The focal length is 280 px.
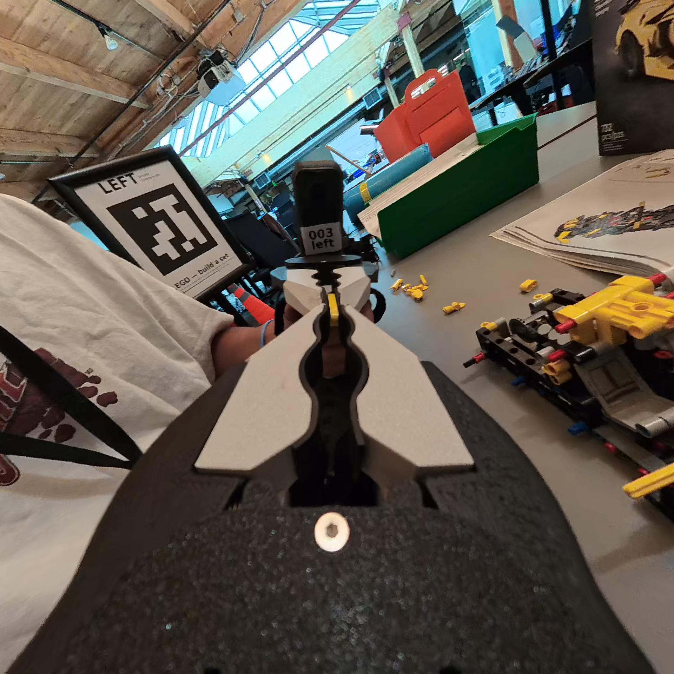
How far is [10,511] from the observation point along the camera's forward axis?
17.8 centimetres

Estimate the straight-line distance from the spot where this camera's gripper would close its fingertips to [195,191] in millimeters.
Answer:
682

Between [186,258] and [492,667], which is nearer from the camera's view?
[492,667]

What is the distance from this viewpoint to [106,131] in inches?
169.06

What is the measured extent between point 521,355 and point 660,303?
75 mm

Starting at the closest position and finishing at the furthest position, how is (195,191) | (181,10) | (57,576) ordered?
(57,576) → (195,191) → (181,10)

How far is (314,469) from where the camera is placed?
21.6cm

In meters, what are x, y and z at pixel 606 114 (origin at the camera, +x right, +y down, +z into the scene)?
(0.378, -0.312, 0.397)

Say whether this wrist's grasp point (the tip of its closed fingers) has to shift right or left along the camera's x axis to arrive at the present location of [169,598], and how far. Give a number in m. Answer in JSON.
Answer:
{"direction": "left", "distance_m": 0.024}

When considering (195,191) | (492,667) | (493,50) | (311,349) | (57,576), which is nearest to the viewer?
(492,667)

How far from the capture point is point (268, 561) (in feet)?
0.151

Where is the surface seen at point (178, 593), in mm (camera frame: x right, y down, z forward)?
(-24, 39, 43)

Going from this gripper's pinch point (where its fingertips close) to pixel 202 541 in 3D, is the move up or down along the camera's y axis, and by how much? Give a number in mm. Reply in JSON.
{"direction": "down", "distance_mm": 50}

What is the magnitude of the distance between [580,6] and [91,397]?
6.079 feet

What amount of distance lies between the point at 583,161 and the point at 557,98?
258.1 cm

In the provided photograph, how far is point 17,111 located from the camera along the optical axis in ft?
10.855

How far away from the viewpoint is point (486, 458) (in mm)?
66

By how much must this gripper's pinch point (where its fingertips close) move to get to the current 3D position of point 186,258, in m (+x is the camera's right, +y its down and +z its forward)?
(-0.337, -0.160, 0.481)

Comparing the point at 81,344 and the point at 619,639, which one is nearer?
the point at 619,639

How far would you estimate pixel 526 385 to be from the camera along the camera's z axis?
0.676ft

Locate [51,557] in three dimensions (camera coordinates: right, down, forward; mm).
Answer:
(-178, 137, 176)

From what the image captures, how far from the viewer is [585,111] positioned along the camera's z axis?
66.3 centimetres

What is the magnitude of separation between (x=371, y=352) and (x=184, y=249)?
2.192 ft

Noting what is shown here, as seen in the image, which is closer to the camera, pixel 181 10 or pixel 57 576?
pixel 57 576

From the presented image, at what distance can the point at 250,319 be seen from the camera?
3.240 meters

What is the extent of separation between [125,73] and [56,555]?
228.91 inches

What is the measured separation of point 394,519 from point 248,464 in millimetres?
33
